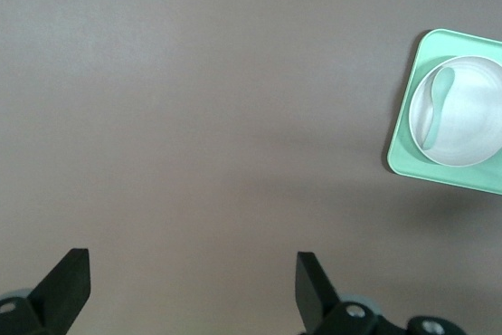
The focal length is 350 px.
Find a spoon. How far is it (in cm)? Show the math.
Location: (442, 82)
Opposite edges: (422, 149), (447, 67)
Size in pixels = sqrt((447 - 422)**2 + (149 - 67)**2) = 86 px
Physical size ~ 15.1 cm
Depth = focal length * physical size / size in pixels = 350 * 15.1 / 86 = 61.5 cm
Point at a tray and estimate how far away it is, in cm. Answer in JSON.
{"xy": [440, 44], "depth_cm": 62.0}
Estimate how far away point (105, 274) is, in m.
0.66
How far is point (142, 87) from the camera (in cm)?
61.4
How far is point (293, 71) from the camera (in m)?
0.62
